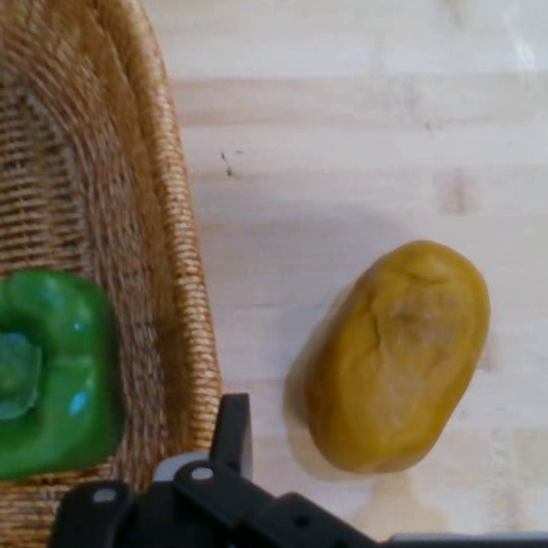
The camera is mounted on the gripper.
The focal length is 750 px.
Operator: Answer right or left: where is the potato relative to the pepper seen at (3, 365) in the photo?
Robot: Right
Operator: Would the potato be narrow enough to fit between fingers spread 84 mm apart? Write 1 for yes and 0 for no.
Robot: 1
